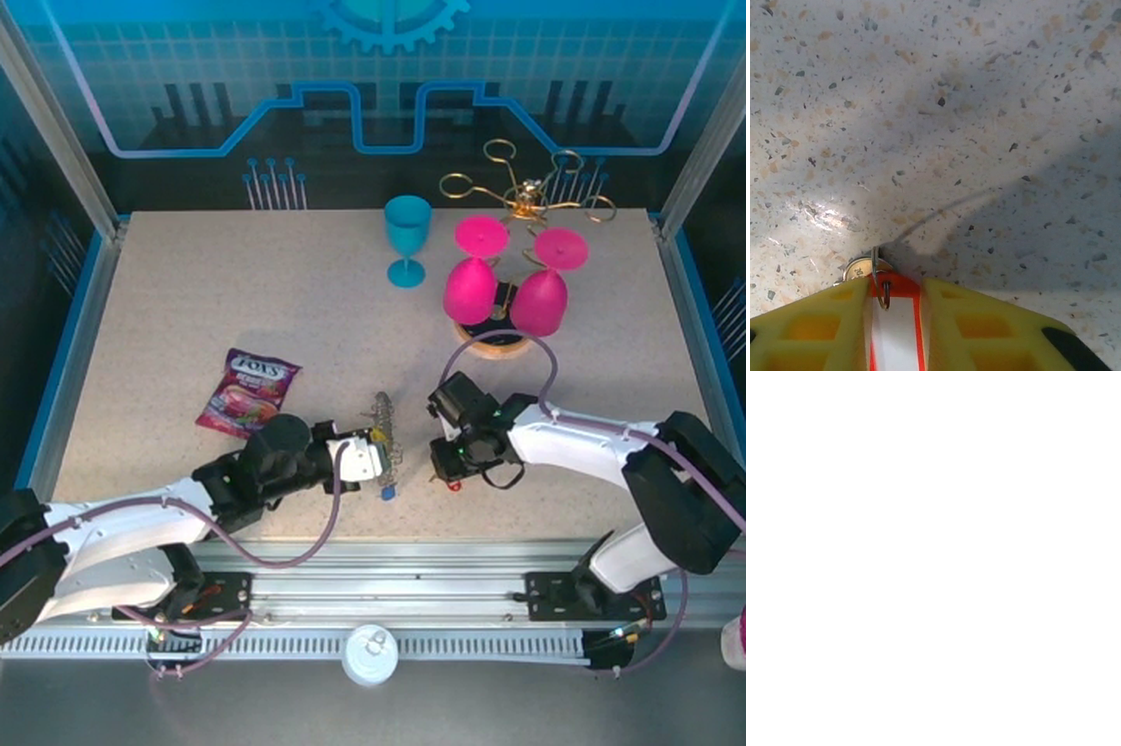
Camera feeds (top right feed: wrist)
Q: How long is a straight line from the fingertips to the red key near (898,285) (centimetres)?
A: 0.4 centimetres
